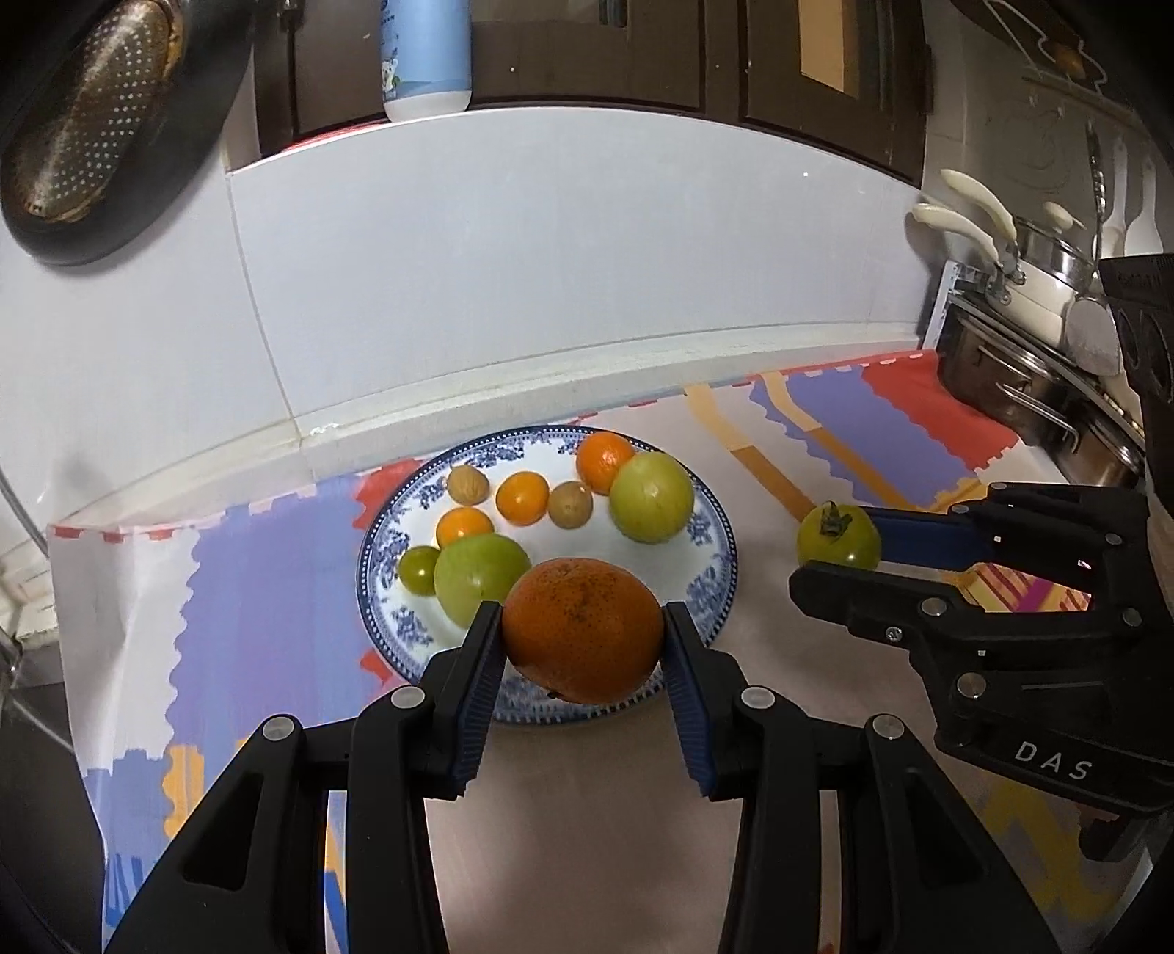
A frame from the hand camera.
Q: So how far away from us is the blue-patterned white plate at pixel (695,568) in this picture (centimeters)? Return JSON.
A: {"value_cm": 24.4}
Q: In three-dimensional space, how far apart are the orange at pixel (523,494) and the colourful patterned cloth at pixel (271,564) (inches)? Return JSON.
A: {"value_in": 7.2}
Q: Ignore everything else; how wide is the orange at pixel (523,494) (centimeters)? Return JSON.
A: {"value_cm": 3.0}
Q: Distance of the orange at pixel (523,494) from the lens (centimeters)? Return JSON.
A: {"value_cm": 26.6}
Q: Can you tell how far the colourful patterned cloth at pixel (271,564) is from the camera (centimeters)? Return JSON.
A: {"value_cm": 25.2}
